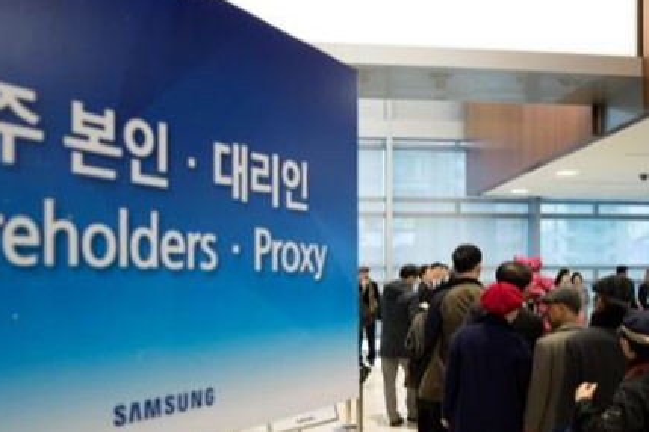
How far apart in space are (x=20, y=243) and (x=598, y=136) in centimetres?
593

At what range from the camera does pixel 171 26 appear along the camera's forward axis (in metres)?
1.10

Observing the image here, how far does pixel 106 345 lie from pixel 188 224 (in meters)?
0.22

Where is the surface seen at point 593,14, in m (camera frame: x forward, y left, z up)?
(4.83, -1.96, 1.46)

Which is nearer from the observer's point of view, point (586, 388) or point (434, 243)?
point (586, 388)

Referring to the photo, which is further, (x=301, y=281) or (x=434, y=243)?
(x=434, y=243)

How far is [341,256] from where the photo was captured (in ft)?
4.67

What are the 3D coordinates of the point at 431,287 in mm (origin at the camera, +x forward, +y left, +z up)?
(6465, -1048, -699)

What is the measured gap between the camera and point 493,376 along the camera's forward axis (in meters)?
3.59

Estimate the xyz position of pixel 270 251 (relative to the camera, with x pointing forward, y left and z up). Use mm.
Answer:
(1239, 91, -66)

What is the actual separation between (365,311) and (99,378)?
7.14 m

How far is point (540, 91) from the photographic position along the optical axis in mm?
5014

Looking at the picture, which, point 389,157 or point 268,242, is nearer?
point 268,242

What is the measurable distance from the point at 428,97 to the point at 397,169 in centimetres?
902

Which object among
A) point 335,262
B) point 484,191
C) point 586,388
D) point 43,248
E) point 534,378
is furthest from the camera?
point 484,191

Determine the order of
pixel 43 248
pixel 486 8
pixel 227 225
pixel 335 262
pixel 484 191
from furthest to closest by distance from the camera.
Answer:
pixel 484 191, pixel 486 8, pixel 335 262, pixel 227 225, pixel 43 248

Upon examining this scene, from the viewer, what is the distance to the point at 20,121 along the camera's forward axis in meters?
0.89

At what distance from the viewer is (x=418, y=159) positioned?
14360 mm

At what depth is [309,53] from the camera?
1.40 meters

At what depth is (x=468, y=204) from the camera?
47.2ft

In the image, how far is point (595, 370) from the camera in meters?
3.15

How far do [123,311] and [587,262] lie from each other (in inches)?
586

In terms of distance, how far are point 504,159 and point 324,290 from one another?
942 centimetres
